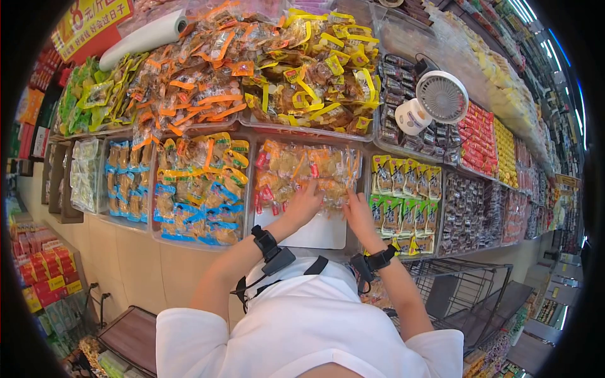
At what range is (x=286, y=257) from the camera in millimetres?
377

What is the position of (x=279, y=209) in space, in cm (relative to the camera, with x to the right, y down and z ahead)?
(-6.0, 4.4, 53.4)

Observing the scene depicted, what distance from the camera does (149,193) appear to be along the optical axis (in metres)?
0.423

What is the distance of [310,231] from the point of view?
561mm

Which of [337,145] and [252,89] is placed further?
[337,145]

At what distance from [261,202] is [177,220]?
244 millimetres

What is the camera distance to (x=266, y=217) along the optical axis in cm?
53.0

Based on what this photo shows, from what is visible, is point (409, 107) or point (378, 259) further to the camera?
point (378, 259)

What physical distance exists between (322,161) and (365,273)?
0.286 meters

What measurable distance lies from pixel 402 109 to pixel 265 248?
1.334ft

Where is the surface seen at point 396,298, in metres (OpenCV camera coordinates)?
(0.199, 0.219, 0.324)

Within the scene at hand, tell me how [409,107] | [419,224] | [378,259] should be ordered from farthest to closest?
[419,224]
[378,259]
[409,107]

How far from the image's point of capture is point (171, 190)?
0.440 m

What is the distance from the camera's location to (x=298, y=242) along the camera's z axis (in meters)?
0.537

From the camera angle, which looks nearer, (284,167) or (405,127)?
(405,127)

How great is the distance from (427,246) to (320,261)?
396 mm

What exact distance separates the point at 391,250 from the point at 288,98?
15.22 inches

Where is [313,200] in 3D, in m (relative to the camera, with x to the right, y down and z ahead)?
(0.027, 0.017, 0.427)

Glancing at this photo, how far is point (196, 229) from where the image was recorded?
0.454m

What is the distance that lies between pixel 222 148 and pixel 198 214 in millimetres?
182

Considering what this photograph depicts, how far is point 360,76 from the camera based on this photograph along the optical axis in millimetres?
326

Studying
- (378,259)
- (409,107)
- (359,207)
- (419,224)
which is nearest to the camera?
(409,107)

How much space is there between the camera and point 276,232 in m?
0.387
